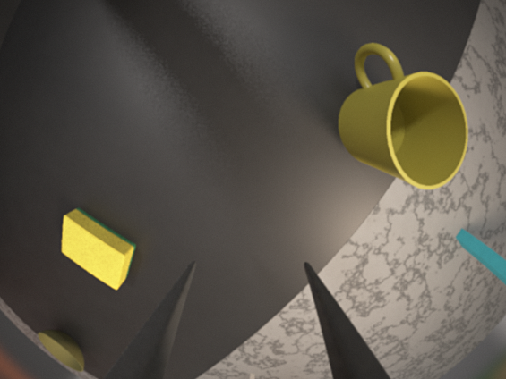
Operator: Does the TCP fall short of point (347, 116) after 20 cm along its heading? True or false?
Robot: False.
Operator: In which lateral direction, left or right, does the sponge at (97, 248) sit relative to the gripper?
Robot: Left.
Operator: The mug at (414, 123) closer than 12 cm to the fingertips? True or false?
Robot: False.
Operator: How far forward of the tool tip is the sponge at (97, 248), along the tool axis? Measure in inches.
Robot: 3.4 in.
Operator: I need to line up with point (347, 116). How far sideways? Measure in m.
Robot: Right: 0.095 m.
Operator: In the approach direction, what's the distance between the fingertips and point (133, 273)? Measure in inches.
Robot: 4.7 in.
